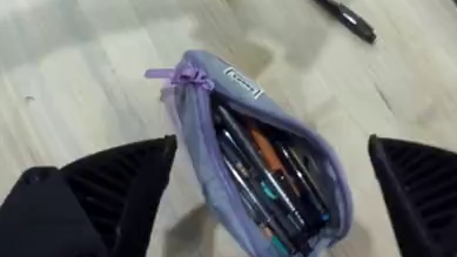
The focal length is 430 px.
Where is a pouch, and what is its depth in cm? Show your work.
Position in the image: (207, 83)
Edges: (176, 65), (327, 247)
Size in pixels = sqrt((327 - 176)**2 + (247 - 65)**2) = 236 px
Actual size ~ 20.5 cm
Depth = focal length * actual size / size in pixels = 430 * 20.5 / 236 = 37.4 cm
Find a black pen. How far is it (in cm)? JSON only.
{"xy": [340, 12], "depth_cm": 46.8}
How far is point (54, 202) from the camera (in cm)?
13.4
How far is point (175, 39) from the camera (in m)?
0.449
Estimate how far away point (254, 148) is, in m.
0.391
